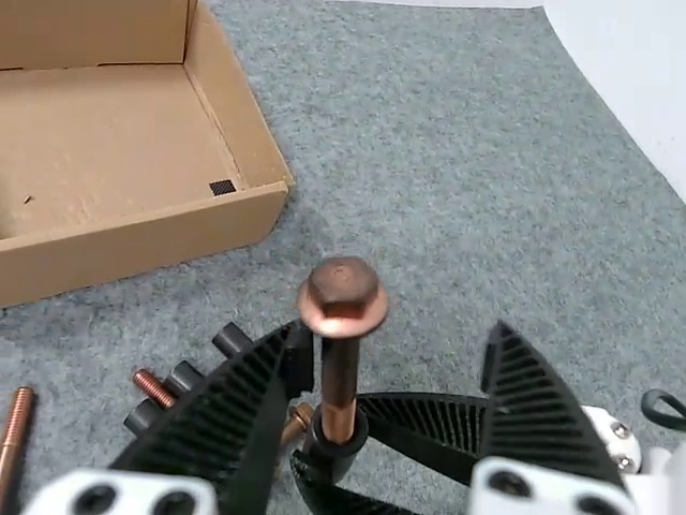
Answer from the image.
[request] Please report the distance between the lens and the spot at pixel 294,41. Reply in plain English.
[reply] From the look of it, the spot at pixel 294,41 is 51.9 cm from the camera.
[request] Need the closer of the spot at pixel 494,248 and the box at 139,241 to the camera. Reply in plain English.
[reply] Measured from the camera, the closer of the spot at pixel 494,248 and the box at 139,241 is the box at 139,241.
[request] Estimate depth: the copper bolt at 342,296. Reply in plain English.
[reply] Looking through the camera, the copper bolt at 342,296 is about 10.6 cm away.
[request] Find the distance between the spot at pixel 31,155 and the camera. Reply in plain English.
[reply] The spot at pixel 31,155 has a depth from the camera of 34.8 cm.
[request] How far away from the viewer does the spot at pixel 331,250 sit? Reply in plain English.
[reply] The z-distance from the camera to the spot at pixel 331,250 is 38.6 cm.
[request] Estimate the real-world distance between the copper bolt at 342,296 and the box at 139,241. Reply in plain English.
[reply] The segment joining the copper bolt at 342,296 and the box at 139,241 has a length of 20.2 cm.
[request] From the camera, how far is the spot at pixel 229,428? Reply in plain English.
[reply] From where the picture was taken, the spot at pixel 229,428 is about 9.2 cm away.
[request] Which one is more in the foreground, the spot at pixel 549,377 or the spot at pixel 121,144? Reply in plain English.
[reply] Comparing how far the spot at pixel 549,377 and the spot at pixel 121,144 are from the camera, the nearer is the spot at pixel 549,377.
